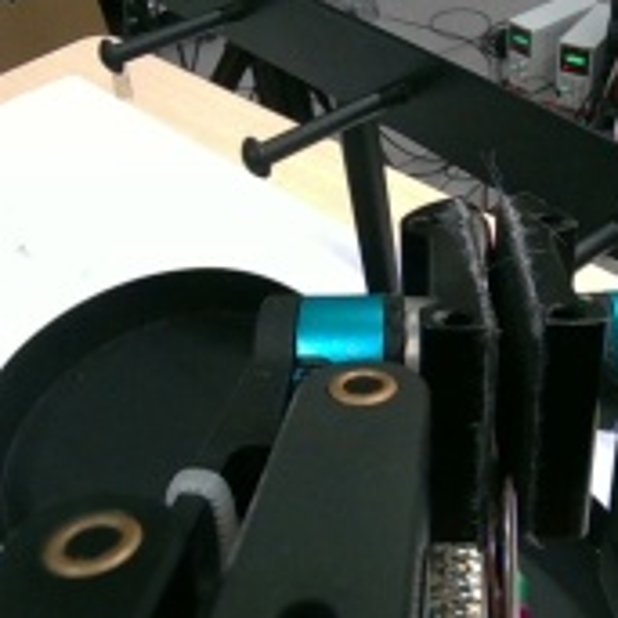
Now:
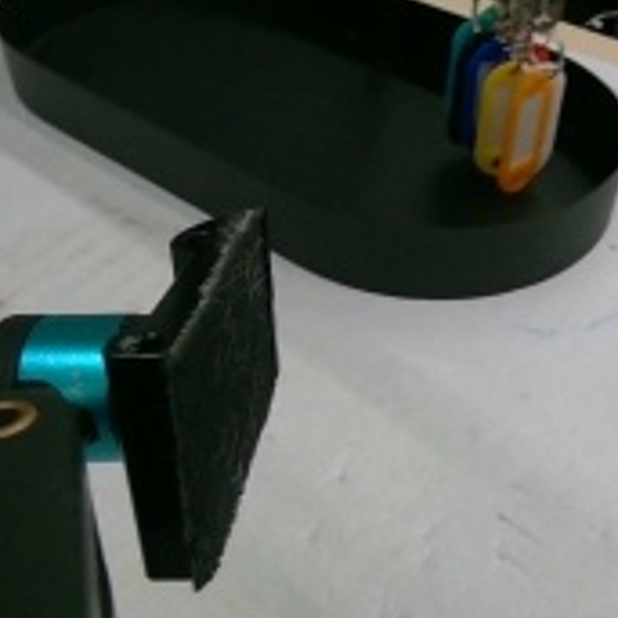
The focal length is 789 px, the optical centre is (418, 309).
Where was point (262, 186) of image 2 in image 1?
out of view
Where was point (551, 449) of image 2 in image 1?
out of view
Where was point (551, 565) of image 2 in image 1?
out of view
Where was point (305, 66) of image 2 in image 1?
hidden
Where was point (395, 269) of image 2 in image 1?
out of view
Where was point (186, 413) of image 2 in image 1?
on the gripper
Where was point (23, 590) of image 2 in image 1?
on the gripper
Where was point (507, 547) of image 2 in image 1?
out of view
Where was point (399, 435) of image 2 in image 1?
out of view
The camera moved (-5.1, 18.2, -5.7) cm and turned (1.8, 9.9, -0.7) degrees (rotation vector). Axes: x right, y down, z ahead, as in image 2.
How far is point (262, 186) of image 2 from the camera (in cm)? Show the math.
Match in image 1: out of view, so can't triangulate
Estimated depth ~ 25.7 cm
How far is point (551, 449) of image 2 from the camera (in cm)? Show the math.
Match in image 1: out of view, so can't triangulate
Estimated depth ~ 21.9 cm
